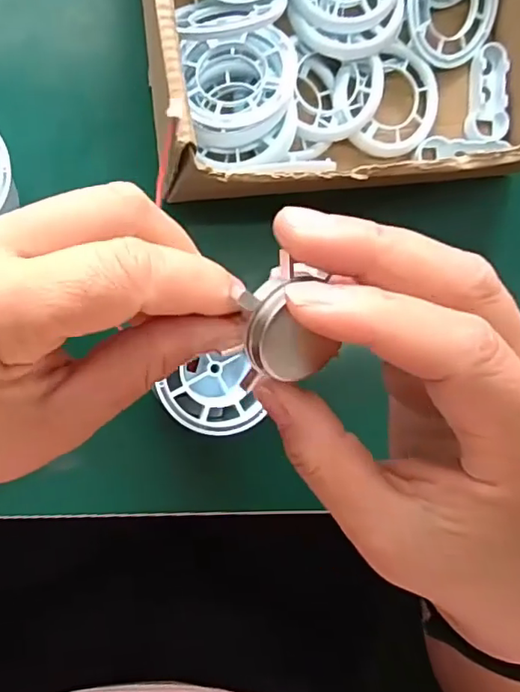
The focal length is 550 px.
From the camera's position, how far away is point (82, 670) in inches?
19.05

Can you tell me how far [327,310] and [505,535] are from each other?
85 millimetres

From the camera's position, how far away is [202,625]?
52.5 centimetres

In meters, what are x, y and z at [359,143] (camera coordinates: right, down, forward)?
(0.043, -0.103, 0.304)

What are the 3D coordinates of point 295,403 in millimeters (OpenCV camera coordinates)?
(7, 18, 176)

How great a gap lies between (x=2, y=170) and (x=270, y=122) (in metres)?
0.12

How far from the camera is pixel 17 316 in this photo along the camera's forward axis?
0.12 metres

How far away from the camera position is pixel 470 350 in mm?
148

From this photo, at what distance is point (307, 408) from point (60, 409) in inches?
2.95

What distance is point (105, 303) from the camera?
5.12 inches

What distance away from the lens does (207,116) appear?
0.26 m

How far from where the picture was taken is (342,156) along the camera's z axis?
310 mm

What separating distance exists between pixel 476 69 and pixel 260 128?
5.23 inches

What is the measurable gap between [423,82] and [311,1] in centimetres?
7.3

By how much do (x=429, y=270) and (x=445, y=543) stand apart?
84 mm

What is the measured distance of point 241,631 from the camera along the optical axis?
1.718 ft

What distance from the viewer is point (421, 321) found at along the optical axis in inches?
5.82

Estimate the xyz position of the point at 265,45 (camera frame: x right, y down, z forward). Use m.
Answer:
(-0.004, -0.139, 0.265)
